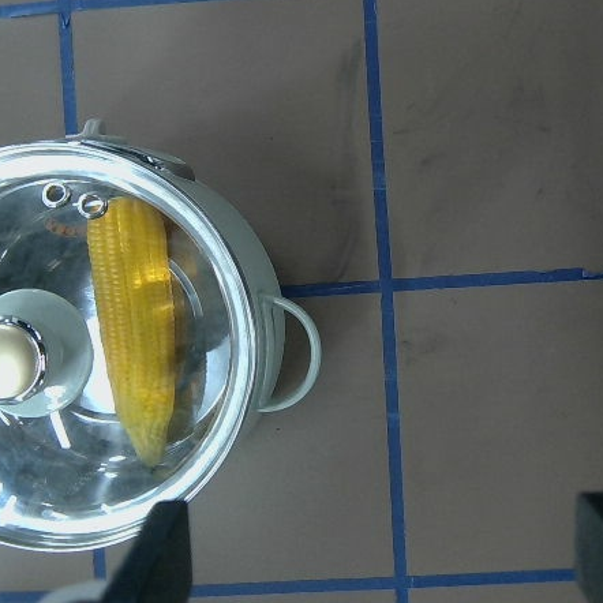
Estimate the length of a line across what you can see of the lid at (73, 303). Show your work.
Actual size ≈ 24.2 cm
Edges: (73, 141), (73, 549)
Size in the image = 549 − 141 = 408 px
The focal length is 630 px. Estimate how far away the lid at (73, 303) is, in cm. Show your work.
Distance from the camera = focal length × actual size / size in the image = 630 × 24.2 / 408 = 37.4 cm
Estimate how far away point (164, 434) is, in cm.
41.9
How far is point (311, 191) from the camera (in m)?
0.492
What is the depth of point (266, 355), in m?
0.378
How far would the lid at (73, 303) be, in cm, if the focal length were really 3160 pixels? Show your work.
Distance from the camera = focal length × actual size / size in the image = 3160 × 24.2 / 408 = 187.4 cm
